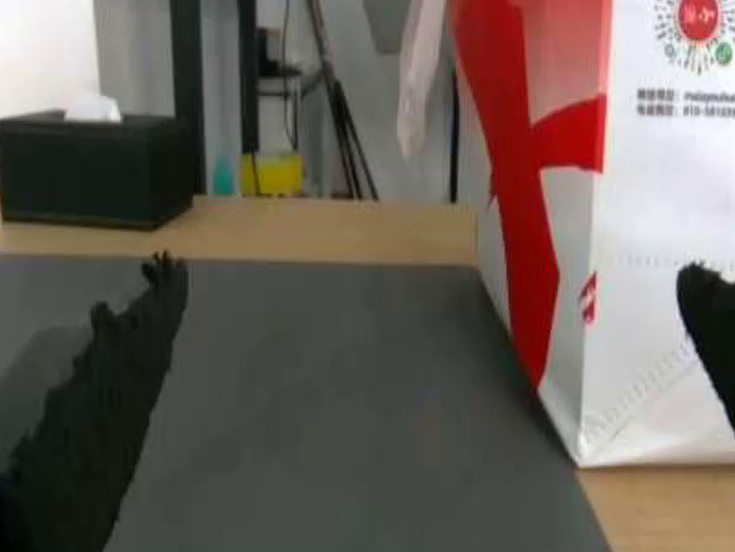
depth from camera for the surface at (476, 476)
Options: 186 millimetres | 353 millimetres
353 millimetres
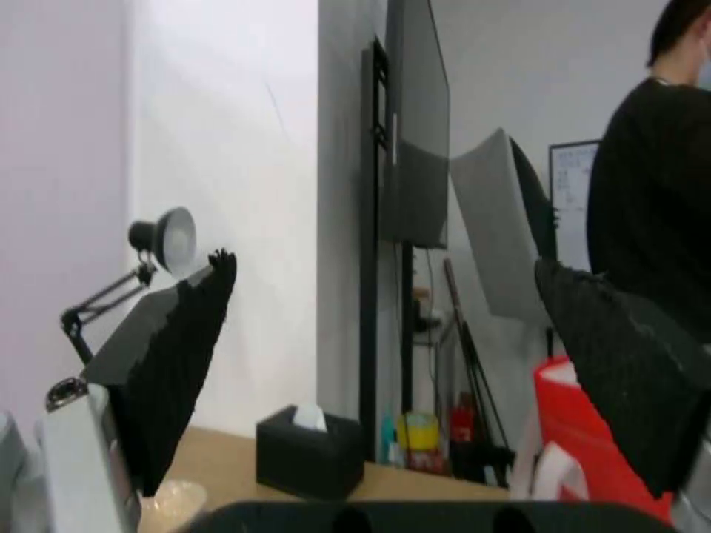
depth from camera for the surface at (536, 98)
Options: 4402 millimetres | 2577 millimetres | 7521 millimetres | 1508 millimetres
2577 millimetres
